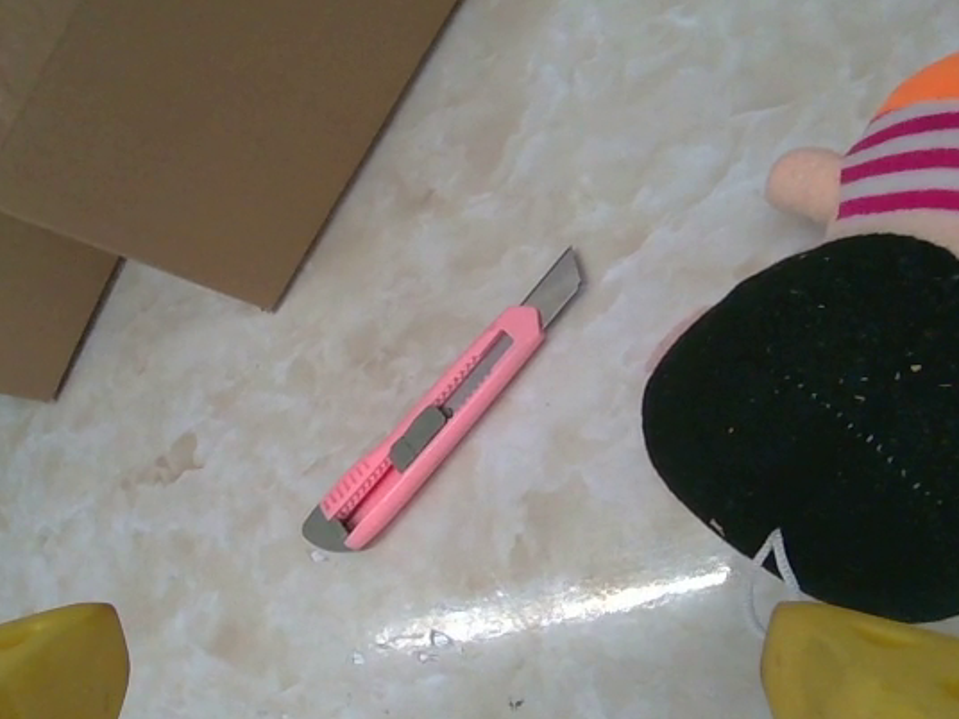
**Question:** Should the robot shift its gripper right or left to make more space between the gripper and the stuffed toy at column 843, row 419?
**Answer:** left

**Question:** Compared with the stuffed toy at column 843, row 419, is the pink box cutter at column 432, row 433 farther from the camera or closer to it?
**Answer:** farther

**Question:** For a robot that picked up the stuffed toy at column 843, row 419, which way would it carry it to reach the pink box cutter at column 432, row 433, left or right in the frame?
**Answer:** left

